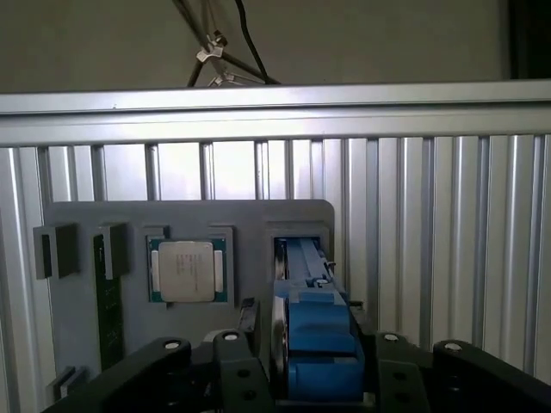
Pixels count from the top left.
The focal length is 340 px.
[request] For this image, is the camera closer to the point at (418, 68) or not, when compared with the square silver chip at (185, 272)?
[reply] No.
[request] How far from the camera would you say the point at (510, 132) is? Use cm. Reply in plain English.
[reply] Seen from the camera, the point at (510, 132) lies at a depth of 24.5 cm.
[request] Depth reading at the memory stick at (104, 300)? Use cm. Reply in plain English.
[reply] The memory stick at (104, 300) lies at roughly 22.2 cm from the camera.
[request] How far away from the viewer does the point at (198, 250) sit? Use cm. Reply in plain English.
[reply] The camera depth at the point at (198, 250) is 22.6 cm.
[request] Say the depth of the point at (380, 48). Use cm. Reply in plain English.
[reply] The point at (380, 48) lies at roughly 99.5 cm from the camera.
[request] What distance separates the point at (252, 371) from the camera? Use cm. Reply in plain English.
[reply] The depth of the point at (252, 371) is 8.8 cm.
